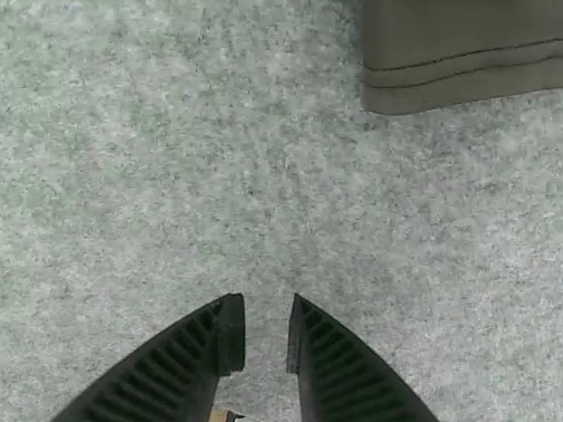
The distance from the spot at pixel (112,16) to the olive garment @ (489,32) is 0.141 meters.
From where the picture was taken, the olive garment @ (489,32) is about 0.183 meters away.
Of the spot at pixel (533,61) and the spot at pixel (515,354), the one with the larger depth is the spot at pixel (515,354).
In this photo, of the spot at pixel (327,17) and the spot at pixel (508,300), the one closer to the camera is the spot at pixel (327,17).
The actual distance between the spot at pixel (327,17) and the spot at pixel (325,31) is close to 0.005 meters.
Measured from the camera, the spot at pixel (112,16) is 0.197 meters away.
From the look of it, the spot at pixel (447,205) is 0.223 meters from the camera.
